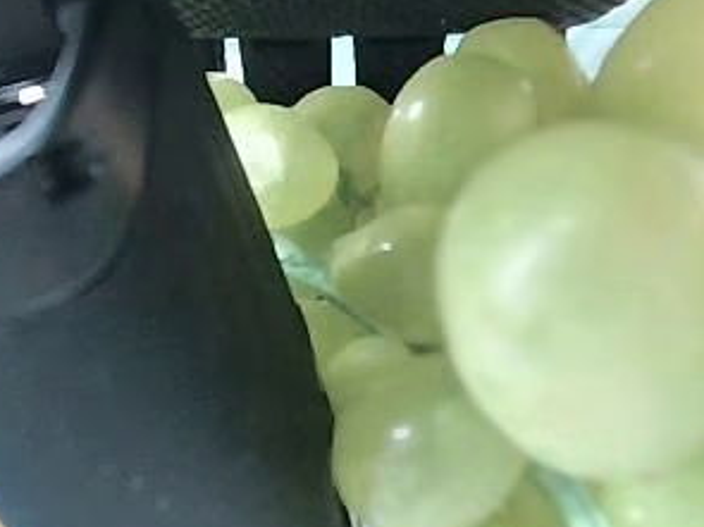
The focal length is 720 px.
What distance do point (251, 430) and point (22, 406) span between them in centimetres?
2.3

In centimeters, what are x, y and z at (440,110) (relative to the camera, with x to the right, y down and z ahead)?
(1.1, -2.0, 9.1)

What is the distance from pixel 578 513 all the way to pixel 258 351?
39 millimetres

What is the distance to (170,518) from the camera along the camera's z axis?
0.074 metres

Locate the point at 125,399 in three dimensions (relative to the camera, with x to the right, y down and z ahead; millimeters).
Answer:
(-21, 12, 65)

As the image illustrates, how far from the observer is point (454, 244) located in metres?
0.068

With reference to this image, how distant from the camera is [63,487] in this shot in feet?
0.225

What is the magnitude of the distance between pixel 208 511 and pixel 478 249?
0.130 ft

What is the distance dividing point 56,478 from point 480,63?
0.226 ft

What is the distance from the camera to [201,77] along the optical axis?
0.066m

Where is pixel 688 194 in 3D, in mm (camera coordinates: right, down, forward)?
(28, -6, 62)

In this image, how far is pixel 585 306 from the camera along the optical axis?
0.060 meters

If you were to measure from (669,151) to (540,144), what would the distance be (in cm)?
1.1

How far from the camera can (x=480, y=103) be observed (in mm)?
90

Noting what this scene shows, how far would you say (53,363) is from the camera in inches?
2.38

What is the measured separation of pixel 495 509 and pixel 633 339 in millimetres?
35

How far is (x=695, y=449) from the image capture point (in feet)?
0.220

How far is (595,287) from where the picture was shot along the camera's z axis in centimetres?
5.9
